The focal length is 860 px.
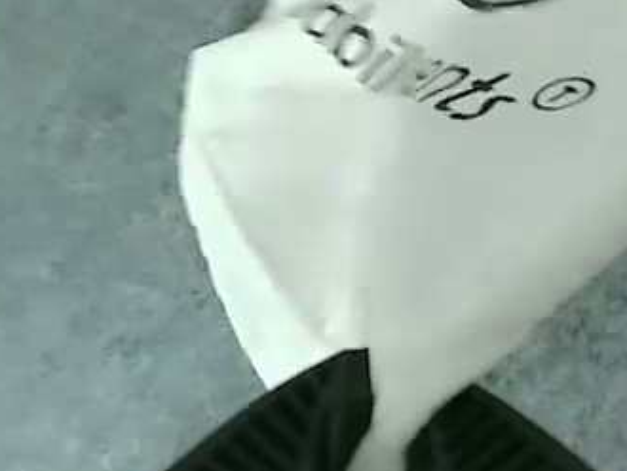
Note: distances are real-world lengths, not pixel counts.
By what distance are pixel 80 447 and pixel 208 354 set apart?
0.076m

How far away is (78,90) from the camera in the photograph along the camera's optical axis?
1.151 ft

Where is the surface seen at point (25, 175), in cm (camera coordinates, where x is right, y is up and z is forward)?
(-11.5, 2.4, 36.8)

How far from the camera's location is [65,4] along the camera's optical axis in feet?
1.147

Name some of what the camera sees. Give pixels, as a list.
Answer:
- white shirt (586, 113)

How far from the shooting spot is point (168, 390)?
346 mm

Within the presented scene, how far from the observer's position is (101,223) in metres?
0.352

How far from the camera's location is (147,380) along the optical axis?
35.0cm

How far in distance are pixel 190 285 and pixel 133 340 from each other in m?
0.036

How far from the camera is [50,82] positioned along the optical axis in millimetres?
357

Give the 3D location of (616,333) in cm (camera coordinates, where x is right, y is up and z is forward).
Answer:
(9.5, -3.1, 26.2)

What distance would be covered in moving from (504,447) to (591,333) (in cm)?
17.0

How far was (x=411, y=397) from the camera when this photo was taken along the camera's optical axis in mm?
123

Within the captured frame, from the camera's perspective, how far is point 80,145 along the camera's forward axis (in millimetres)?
353

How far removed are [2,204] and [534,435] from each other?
31.1 cm
